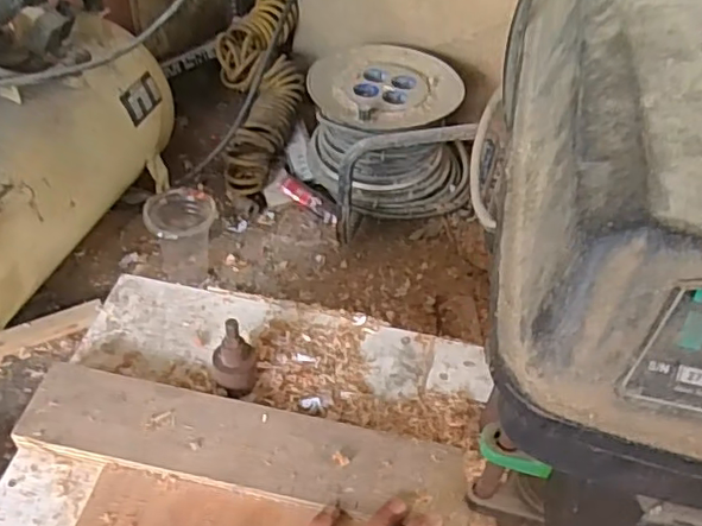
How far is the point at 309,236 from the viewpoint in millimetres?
1023

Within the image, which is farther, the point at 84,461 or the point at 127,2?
the point at 127,2

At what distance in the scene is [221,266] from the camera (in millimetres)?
965

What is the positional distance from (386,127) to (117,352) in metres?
0.506

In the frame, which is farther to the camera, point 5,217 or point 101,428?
point 5,217

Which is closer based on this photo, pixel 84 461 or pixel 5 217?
pixel 84 461

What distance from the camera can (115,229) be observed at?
0.997m

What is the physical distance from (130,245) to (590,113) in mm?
862

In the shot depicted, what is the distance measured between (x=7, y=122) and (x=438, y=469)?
596 mm

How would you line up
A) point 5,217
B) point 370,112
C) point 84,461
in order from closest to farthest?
1. point 84,461
2. point 5,217
3. point 370,112

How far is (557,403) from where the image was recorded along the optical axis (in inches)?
7.29

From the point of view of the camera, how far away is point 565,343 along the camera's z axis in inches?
7.26

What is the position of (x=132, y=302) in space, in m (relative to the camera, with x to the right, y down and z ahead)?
(-0.201, 0.038, 0.625)

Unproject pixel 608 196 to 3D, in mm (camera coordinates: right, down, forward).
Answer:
(68, -17, 185)

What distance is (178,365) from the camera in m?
0.579

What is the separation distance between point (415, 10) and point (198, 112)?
415 mm

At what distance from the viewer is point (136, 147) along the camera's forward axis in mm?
939

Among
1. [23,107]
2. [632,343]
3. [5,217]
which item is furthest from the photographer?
[23,107]

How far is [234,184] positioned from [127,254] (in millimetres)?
199

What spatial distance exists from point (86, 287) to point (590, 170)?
83.9 centimetres

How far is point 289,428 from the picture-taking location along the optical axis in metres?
0.527

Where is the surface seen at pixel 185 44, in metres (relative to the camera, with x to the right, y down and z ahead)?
(-0.282, -0.366, 1.205)

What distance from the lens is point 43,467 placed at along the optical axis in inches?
20.00
